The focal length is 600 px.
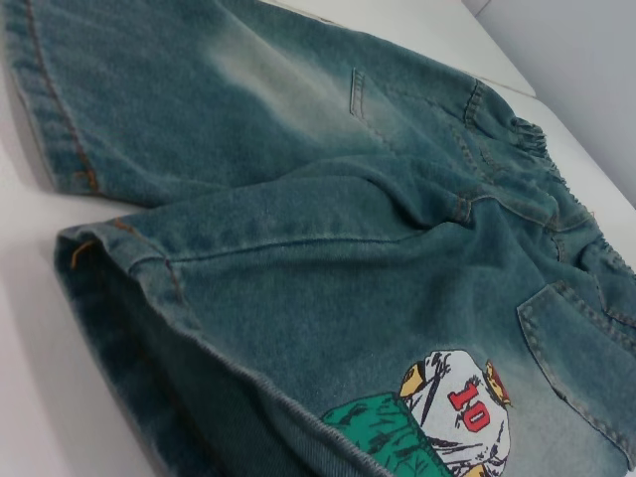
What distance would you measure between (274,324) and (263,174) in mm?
99

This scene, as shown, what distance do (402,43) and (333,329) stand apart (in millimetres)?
440

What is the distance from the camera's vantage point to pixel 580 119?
890mm

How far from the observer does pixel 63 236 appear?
0.224 meters

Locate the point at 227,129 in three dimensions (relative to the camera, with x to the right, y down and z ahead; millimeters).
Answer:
(-46, -61, 330)

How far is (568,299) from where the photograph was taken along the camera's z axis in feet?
1.468

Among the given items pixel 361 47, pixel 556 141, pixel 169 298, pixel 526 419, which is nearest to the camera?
pixel 169 298

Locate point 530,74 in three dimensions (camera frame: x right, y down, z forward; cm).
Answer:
(33.4, -25.7, 93.2)

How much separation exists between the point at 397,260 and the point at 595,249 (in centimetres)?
27.9

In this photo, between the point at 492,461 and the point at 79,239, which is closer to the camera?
the point at 79,239

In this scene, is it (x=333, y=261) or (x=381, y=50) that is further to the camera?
(x=381, y=50)

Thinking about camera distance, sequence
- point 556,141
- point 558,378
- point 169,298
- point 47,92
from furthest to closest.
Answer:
point 556,141, point 558,378, point 47,92, point 169,298

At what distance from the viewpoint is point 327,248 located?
0.291 m

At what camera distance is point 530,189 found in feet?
1.624

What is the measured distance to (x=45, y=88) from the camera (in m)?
0.266

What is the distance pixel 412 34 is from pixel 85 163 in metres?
0.512

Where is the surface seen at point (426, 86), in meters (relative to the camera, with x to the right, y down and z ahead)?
(0.103, -0.139, 0.543)

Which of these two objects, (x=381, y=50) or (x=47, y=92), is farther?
(x=381, y=50)

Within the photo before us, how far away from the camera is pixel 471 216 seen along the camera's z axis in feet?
1.231

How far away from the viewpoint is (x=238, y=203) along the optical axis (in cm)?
26.9

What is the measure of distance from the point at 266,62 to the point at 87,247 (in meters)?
0.224

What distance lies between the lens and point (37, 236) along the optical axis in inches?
8.75

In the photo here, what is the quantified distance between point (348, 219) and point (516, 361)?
0.136 meters
